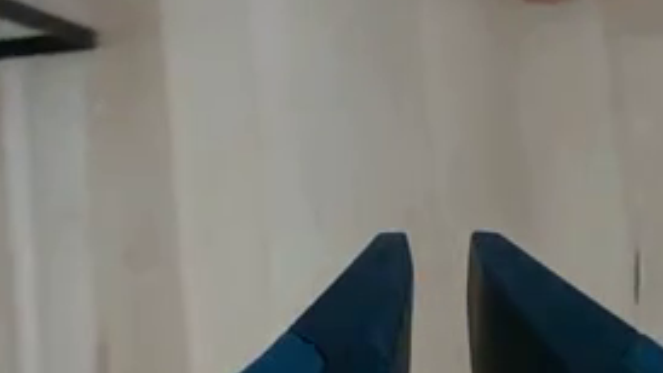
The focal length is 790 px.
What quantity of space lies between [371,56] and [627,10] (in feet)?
0.449

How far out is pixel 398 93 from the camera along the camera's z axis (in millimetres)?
415

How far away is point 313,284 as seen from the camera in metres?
0.424

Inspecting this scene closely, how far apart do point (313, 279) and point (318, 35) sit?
131 millimetres

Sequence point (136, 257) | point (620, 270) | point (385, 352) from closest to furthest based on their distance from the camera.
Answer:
point (385, 352) < point (620, 270) < point (136, 257)

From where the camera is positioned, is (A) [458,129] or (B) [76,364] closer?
(A) [458,129]

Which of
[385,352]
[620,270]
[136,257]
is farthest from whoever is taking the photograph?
[136,257]

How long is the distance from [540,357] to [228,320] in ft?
1.209

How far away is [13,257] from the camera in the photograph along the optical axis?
440mm

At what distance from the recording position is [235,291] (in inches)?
16.86

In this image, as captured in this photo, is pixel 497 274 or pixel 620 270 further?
pixel 620 270

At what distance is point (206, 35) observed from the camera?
0.425m

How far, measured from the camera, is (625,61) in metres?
0.401

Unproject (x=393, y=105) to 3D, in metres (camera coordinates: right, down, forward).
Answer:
(0.033, -0.044, 0.415)

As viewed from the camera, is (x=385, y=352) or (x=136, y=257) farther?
(x=136, y=257)

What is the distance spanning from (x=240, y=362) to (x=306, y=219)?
0.277ft

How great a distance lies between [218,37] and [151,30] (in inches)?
1.50

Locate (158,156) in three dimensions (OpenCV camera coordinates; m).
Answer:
(-0.094, -0.017, 0.430)

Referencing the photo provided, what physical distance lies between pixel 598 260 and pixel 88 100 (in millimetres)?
287

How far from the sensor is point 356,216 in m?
0.420

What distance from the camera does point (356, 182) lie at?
419 millimetres

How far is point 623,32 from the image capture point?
0.400m

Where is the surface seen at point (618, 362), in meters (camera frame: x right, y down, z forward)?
(0.025, 0.015, 0.069)
